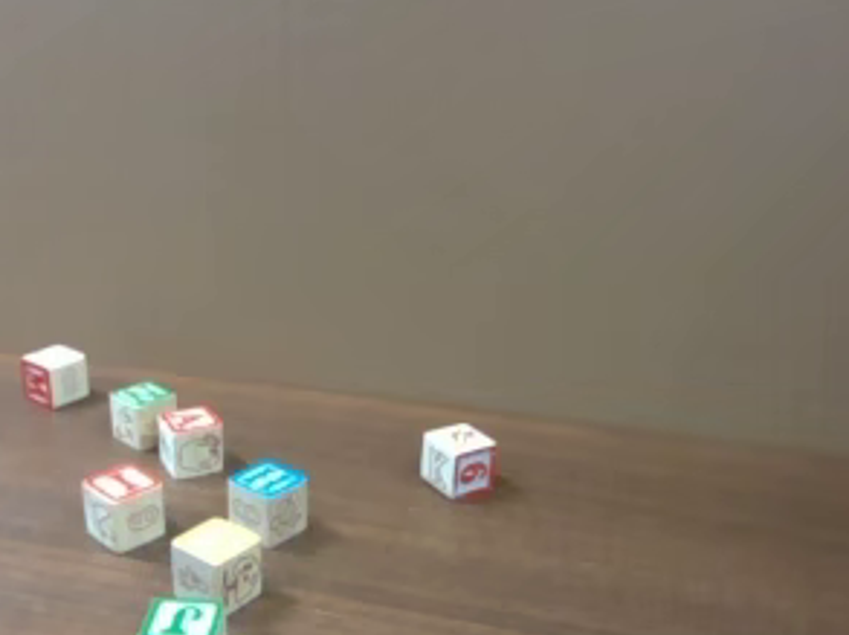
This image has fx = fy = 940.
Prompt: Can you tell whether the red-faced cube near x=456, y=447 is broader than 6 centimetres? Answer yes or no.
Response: No

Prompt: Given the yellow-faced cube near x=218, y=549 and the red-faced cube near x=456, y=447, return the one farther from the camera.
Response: The red-faced cube

